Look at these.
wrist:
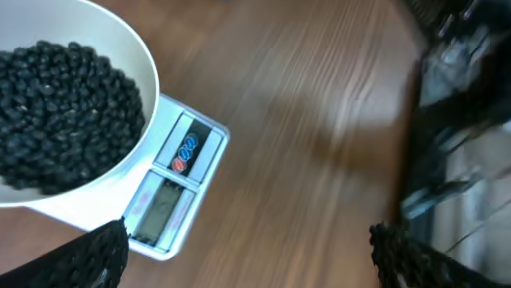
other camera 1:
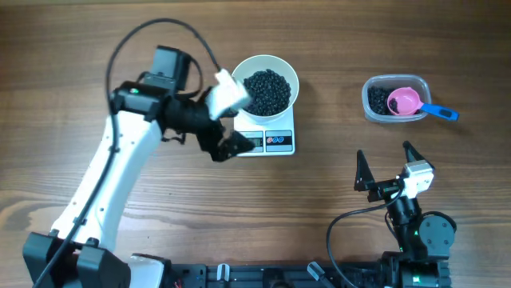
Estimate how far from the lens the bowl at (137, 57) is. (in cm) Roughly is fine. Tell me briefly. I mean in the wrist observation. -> Maybe 23 cm.
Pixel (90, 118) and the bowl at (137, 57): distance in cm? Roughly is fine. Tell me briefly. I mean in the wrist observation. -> Estimated: 7 cm.
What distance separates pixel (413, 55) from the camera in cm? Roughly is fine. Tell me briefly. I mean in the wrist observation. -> About 50 cm.
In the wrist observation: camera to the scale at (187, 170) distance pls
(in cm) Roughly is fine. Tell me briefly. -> 28 cm or so.
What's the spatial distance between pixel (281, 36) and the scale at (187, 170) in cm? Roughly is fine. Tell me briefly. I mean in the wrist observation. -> 26 cm or so.
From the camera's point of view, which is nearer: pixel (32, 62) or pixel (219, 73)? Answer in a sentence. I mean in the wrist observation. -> Pixel (32, 62) is nearer.
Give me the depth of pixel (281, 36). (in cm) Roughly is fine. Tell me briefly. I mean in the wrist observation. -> About 41 cm.
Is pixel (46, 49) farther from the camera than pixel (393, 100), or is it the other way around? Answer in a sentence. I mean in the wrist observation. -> Pixel (393, 100) sits farther back.
